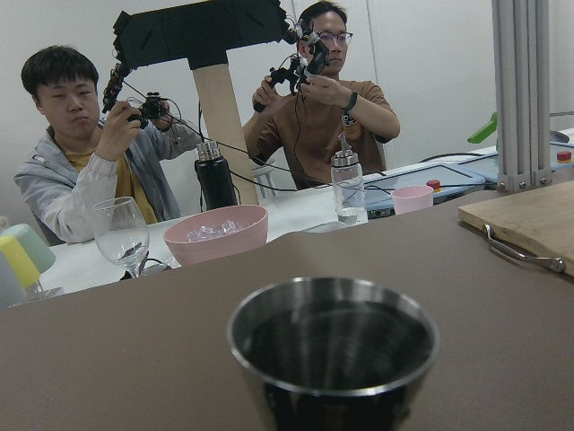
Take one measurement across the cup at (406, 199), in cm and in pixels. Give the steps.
True size ≈ 7.0 cm
Edge pixels: (392, 202), (432, 194)
Size in pixels = sqrt((432 - 392)^2 + (202 - 194)^2) = 41 px
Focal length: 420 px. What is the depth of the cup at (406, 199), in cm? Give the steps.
Distance from the camera = focal length * true size / size in pixels = 420 * 7.0 / 41 = 71.7 cm
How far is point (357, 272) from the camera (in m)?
0.455
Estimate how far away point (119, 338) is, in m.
0.419
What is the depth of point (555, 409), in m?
0.241
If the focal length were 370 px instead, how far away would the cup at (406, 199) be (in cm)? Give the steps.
Distance from the camera = focal length * true size / size in pixels = 370 * 7.0 / 41 = 63.2 cm
